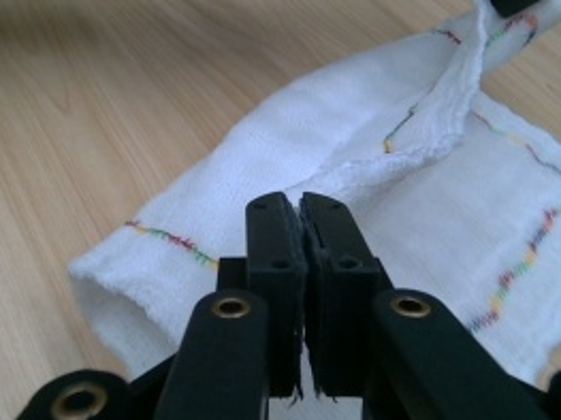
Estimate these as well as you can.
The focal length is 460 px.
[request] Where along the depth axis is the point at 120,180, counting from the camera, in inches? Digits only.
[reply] 8.3
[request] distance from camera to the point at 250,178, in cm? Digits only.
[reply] 20.8
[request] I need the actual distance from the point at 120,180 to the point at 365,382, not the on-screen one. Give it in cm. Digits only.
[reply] 16.5
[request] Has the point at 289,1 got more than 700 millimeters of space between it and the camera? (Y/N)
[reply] N
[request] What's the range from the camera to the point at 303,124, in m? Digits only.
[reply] 0.229
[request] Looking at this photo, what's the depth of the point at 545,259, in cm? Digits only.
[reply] 23.9
